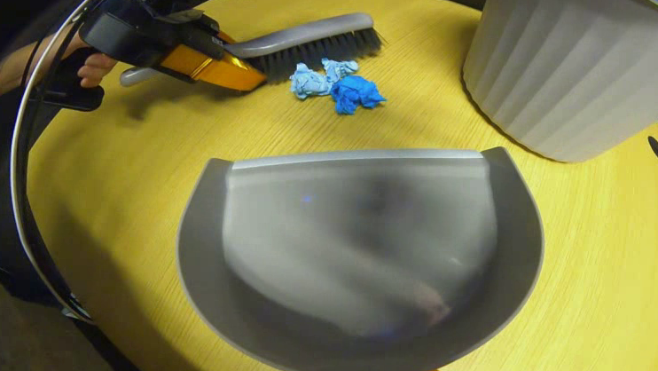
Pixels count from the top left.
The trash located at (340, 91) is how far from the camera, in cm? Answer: Approx. 26.1 cm.
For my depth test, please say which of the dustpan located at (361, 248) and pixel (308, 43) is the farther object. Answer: Pixel (308, 43).
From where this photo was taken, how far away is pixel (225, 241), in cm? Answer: Approx. 18.2 cm.
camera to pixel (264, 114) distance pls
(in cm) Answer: Approx. 28.5 cm.
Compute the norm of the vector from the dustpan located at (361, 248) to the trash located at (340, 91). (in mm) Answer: Approx. 172 mm.
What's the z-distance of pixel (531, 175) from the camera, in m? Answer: Approx. 0.221 m.
